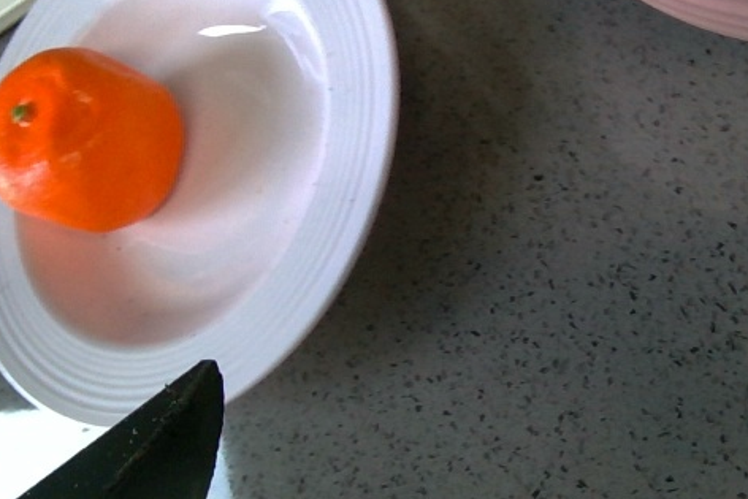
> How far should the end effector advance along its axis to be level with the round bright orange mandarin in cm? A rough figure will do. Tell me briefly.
14 cm from the fingertips.
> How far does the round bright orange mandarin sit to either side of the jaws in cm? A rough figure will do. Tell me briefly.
Looks like 14 cm to the left.
